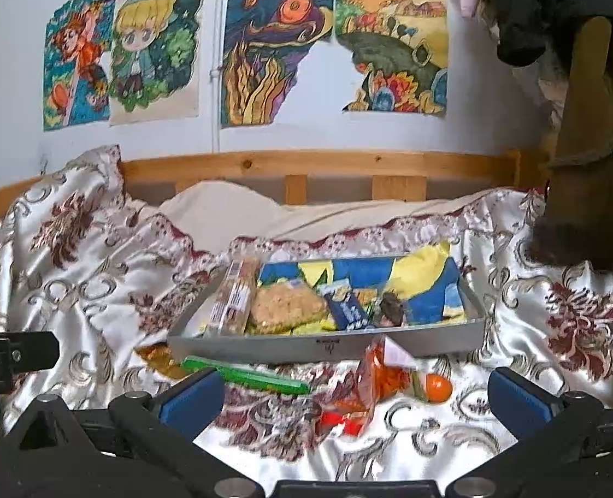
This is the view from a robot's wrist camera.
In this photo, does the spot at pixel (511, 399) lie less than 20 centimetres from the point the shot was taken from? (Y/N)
Y
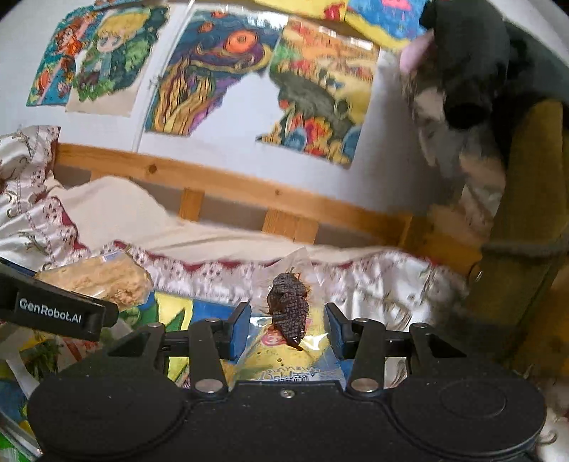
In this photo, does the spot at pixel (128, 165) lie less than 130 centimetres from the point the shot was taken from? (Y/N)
Y
